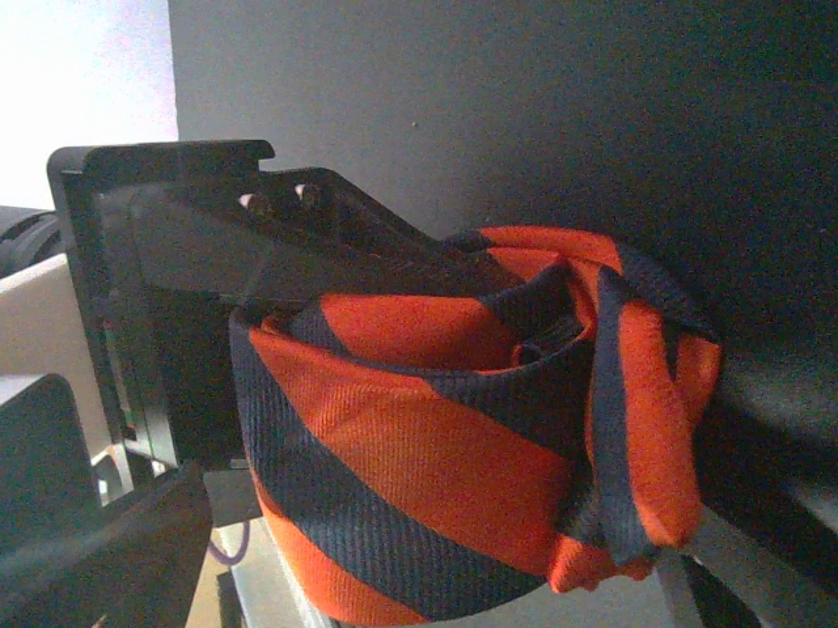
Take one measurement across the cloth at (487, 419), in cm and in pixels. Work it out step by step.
Physical size ~ 8.4 cm
Endpoints: (252, 469), (717, 371)
Apparent size = sqrt((717 - 252)**2 + (469 - 371)**2) = 475 px
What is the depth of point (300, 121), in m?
0.25
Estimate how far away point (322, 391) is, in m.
0.08
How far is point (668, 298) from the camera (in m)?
0.09
